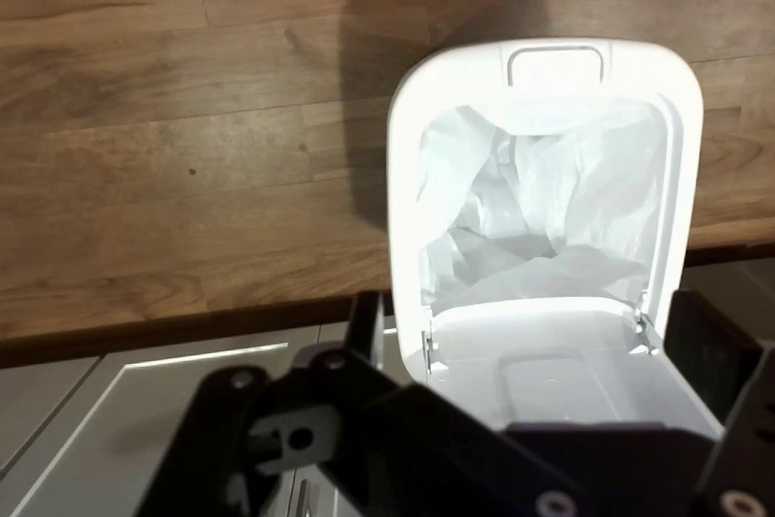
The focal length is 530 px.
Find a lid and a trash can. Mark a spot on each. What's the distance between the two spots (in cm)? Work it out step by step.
Lid: at (527, 81), depth ≈ 48.4 cm
Trash can: at (545, 126), depth ≈ 62.0 cm
Gap in the image plane ≈ 4.8 cm
Depth gap = 62.0 - 48.4 = 13.6 cm
Distance = √(gap in the image plane² + depth gap²) = √(4.8² + 13.6²) = 14.4 cm
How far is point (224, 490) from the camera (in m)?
0.08
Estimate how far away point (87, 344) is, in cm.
115.4
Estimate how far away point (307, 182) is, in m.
1.09
